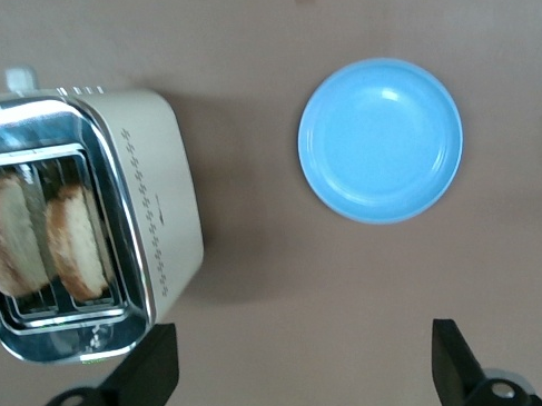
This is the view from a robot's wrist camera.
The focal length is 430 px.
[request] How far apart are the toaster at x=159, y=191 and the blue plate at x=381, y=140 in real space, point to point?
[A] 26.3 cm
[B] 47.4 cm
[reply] [A] 26.3 cm
